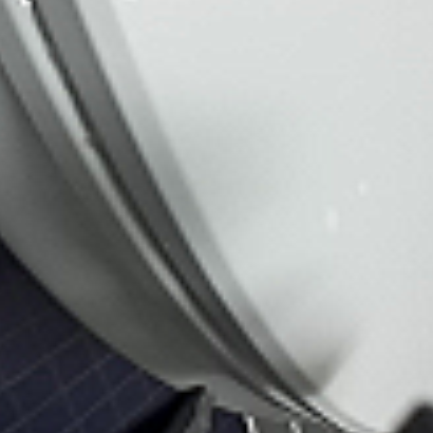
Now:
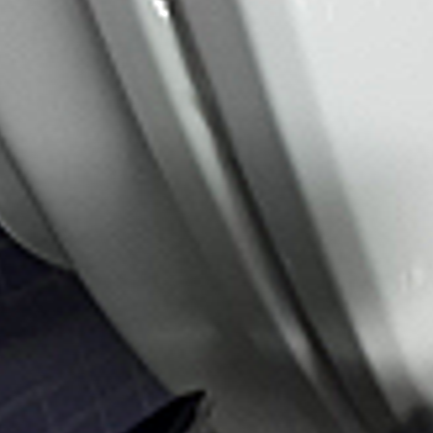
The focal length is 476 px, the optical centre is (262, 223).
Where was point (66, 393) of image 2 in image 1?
[12, 350]
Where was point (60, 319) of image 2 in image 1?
[0, 283]
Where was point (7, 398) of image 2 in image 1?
out of view
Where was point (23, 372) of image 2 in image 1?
out of view
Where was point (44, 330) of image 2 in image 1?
out of view
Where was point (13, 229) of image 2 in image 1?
out of view
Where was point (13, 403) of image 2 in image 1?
out of view
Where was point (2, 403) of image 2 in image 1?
out of view
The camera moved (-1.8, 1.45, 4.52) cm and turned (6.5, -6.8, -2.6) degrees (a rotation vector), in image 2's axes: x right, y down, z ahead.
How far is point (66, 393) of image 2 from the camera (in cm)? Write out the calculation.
Same point in image 1: (12, 350)
Lens distortion: small
With the camera's turn undone = (12, 350) rotated by (-6.5, 6.8, 2.6) degrees = (66, 391)
Disparity in y = 391 - 393 = -2 px, too small to triangulate
Estimated depth ~ 49.6 cm
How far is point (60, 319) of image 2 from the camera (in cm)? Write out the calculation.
Same point in image 1: (0, 283)
Lens distortion: small
With the camera's turn undone = (0, 283) rotated by (-6.5, 6.8, 2.6) degrees = (62, 324)
Disparity in y = 324 - 319 = 5 px, too small to triangulate
Estimated depth ~ 49.2 cm
